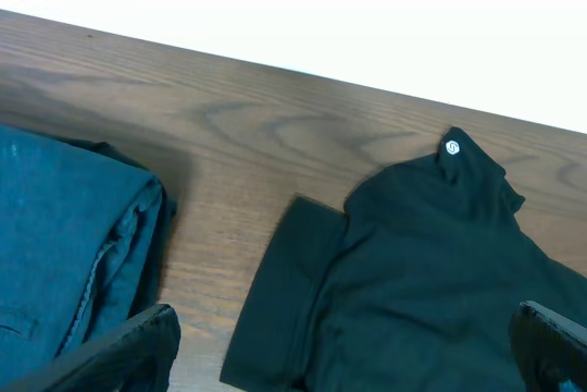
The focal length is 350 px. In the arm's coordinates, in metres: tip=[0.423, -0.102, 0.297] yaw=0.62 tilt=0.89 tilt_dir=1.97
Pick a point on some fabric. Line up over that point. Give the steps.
Fabric: at (395, 281)
Going straight down, the gripper lands at: (269, 340)
Gap right in the picture ≈ 0.140 m
Gap up in the picture ≈ 0.067 m
Picture right, in the arm's axes = (cos(yaw), sin(yaw)) = (cos(0.62), sin(0.62)) = (0.814, 0.581)
Picture up, in the arm's axes = (-sin(yaw), cos(yaw)) = (-0.581, 0.814)
Move = gap right × picture right + gap up × picture up = 0.140 × (0.814, 0.581) + 0.067 × (-0.581, 0.814) = (0.075, 0.136) m
Goal = tip + move = (0.423, -0.102) + (0.075, 0.136) = (0.498, 0.034) m
Length of the move = √(0.075² + 0.136²) = 0.155 m
Lined up before moving (within 0.02 m)? 0.155 ≥ 0.02, so no
